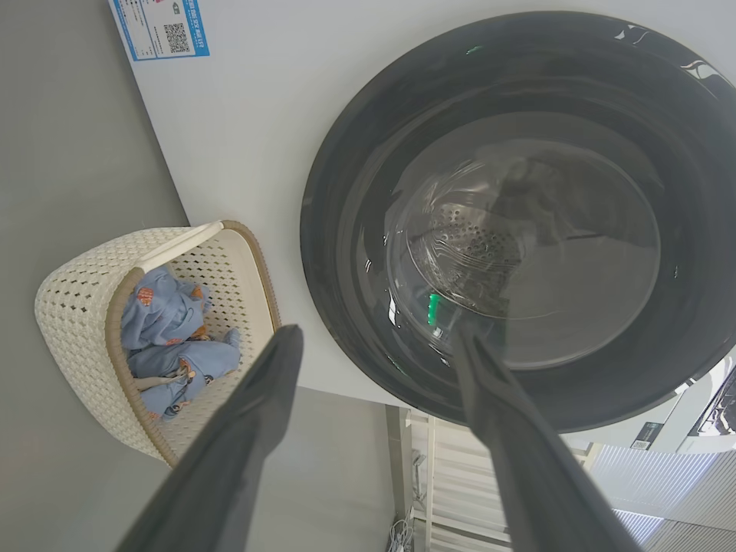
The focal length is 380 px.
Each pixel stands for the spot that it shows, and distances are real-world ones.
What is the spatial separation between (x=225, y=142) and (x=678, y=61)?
1.374ft

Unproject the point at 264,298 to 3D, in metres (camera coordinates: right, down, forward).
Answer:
(-0.143, 0.032, 0.539)

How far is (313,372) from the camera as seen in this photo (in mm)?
621

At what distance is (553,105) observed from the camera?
303mm

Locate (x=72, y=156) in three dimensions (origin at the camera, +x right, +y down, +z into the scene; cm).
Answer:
(-30.3, -12.3, 39.2)

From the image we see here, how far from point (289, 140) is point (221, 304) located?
26.7 cm

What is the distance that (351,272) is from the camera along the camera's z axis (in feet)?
1.44

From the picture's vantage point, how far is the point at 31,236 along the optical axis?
36.6 cm

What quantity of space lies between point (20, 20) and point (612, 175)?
561 millimetres

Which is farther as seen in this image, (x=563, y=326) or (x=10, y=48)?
(x=563, y=326)

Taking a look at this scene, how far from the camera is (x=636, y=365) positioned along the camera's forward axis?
0.41 meters

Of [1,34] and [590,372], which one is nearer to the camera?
[1,34]

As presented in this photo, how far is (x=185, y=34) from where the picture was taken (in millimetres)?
368

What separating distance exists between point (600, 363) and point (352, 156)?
1.203 feet

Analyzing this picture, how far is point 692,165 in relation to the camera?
297mm

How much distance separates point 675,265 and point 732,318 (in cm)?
6.6

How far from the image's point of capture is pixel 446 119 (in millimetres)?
330

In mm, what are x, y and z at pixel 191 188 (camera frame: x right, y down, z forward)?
(-221, -110, 483)

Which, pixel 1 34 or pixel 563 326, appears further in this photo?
pixel 563 326

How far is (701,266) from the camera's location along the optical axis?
330 millimetres

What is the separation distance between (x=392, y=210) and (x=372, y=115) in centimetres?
11.4
